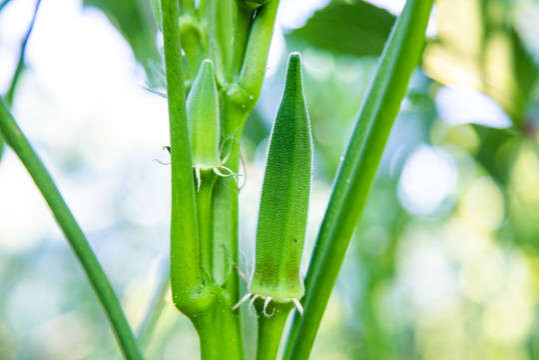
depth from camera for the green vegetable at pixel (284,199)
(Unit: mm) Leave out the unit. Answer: 295
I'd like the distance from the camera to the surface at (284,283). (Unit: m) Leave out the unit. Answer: 0.294
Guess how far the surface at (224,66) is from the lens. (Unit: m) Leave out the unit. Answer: 0.313
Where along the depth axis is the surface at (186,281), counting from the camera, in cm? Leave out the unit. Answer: 28.1
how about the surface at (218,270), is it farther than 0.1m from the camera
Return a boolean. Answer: True
